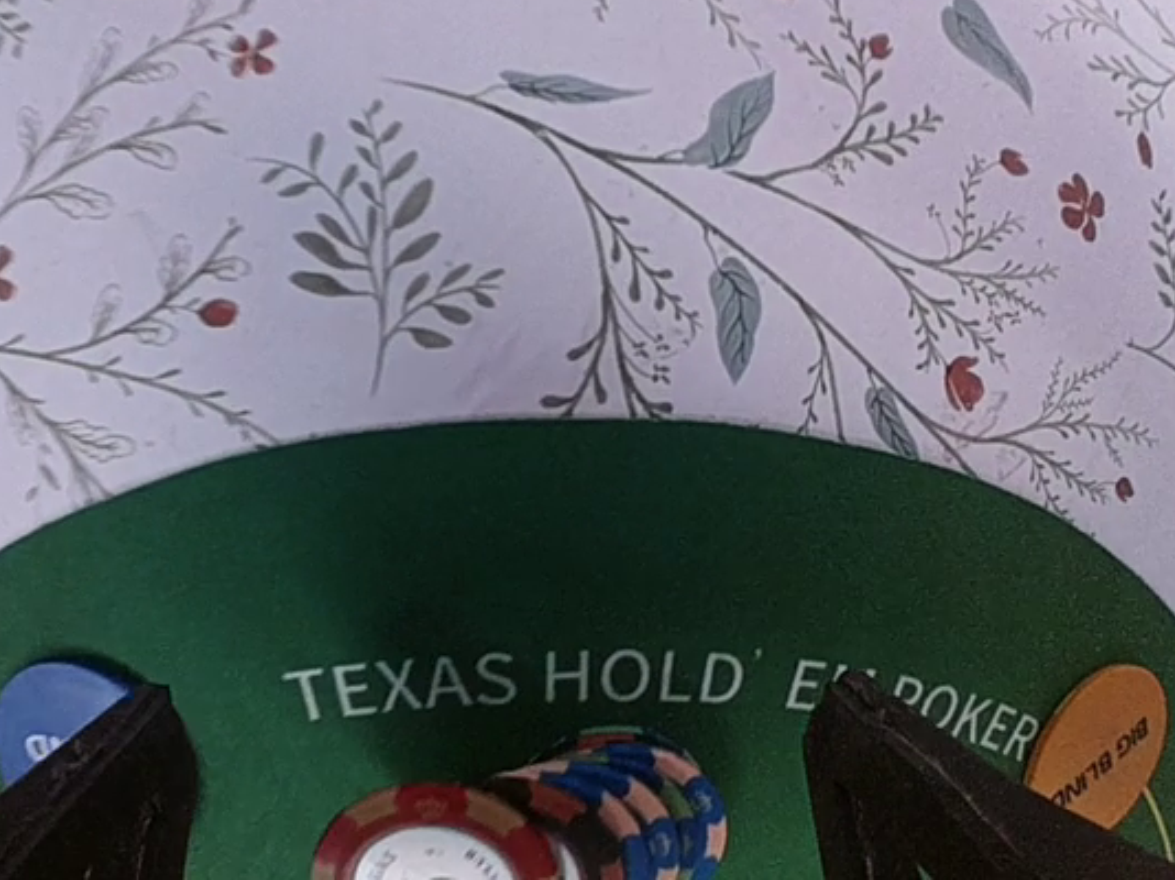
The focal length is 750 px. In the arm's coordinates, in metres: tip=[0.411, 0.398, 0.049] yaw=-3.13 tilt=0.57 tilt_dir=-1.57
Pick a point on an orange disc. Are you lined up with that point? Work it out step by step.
Orange disc: at (1090, 757)
Spot straight below the gripper: (499, 662)
Error right in the image ~ 0.139 m
Error up in the image ~ -0.045 m
Image right, in the arm's axes = (cos(yaw), sin(yaw)) = (cos(-3.13), sin(-3.13)) = (-1.000, -0.012)
Image up, in the arm's axes = (-sin(yaw), cos(yaw)) = (0.012, -1.000)
Move = error right * image right + error up * image up = 0.139 * (-1.000, -0.012) + (-0.045) * (0.012, -1.000) = (-0.140, 0.043) m
New position = tip + move = (0.411, 0.398) + (-0.140, 0.043) = (0.271, 0.441) m
Length of the move = sqrt((-0.140)**2 + 0.043**2) = 0.146 m
Lined up (within 0.02 m)? 0.146 >= 0.02, so no
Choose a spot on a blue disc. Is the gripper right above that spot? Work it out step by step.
Blue disc: at (49, 702)
Spot straight below the gripper: (499, 662)
Error right in the image ~ -0.092 m
Error up in the image ~ -0.014 m
Image right, in the arm's axes = (cos(yaw), sin(yaw)) = (cos(-3.13), sin(-3.13)) = (-1.000, -0.012)
Image up, in the arm's axes = (-sin(yaw), cos(yaw)) = (0.012, -1.000)
Move = error right * image right + error up * image up = -0.092 * (-1.000, -0.012) + (-0.014) * (0.012, -1.000) = (0.092, 0.015) m
New position = tip + move = (0.411, 0.398) + (0.092, 0.015) = (0.503, 0.413) m
Length of the move = sqrt(0.092**2 + 0.015**2) = 0.093 m
Lined up (within 0.02 m)? 0.093 >= 0.02, so no
